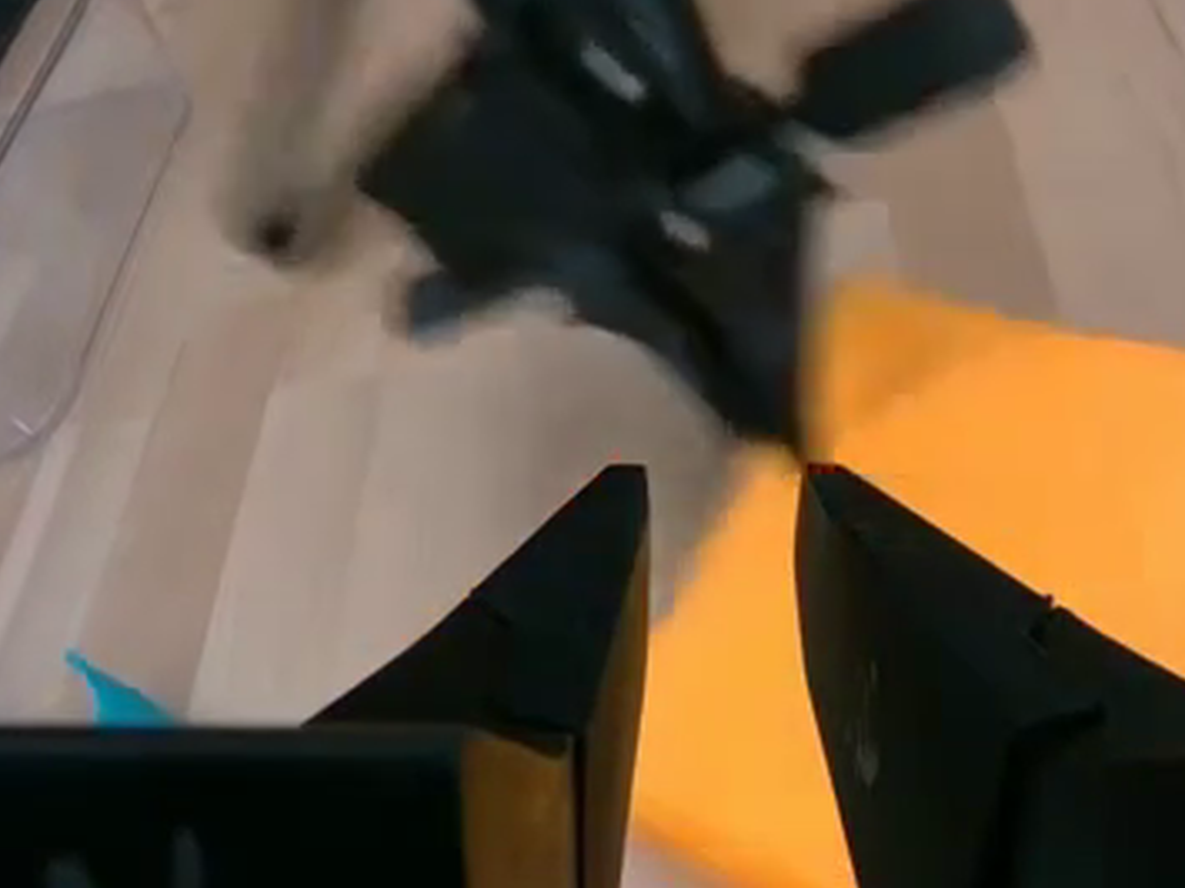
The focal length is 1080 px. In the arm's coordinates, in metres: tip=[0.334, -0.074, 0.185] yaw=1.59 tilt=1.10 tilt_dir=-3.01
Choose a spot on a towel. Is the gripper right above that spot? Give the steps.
Towel: at (1159, 562)
Going straight down, the gripper lands: below the image
Error right in the image ≈ 0.092 m
Error up in the image ≈ 0.088 m
Image right, in the arm's axes = (cos(yaw), sin(yaw)) = (cos(1.59), sin(1.59)) = (-0.019, 1.000)
Image up, in the arm's axes = (-sin(yaw), cos(yaw)) = (-1.000, -0.019)
Move = error right * image right + error up * image up = 0.092 * (-0.019, 1.000) + 0.088 * (-1.000, -0.019) = (-0.090, 0.090) m
New position = tip + move = (0.334, -0.074) + (-0.090, 0.090) = (0.244, 0.016) m
Distance to move = sqrt((-0.090)^2 + 0.090^2) = 0.127 m
Lined up (within 0.02 m)? 0.127 >= 0.02, so no
